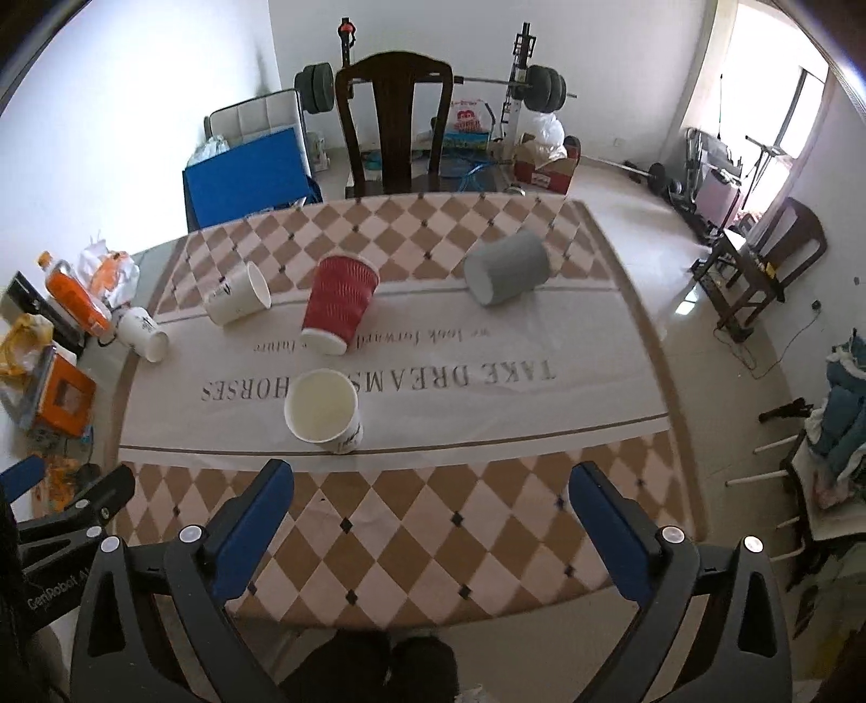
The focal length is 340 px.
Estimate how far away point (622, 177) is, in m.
2.106
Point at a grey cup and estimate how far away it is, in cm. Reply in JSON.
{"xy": [500, 269], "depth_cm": 41.1}
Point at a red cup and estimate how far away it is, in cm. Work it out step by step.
Location: (344, 282)
Edge pixels: (313, 348), (356, 256)
Apparent span = sqrt((356 - 313)^2 + (348 - 256)^2) = 102 px
Physical span: about 12.8 cm
Depth = focal length * physical span / apparent span = 340 * 12.8 / 102 = 42.7 cm
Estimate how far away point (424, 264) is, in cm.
50.7
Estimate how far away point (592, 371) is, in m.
0.425
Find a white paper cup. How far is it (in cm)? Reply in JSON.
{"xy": [320, 409], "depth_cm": 31.6}
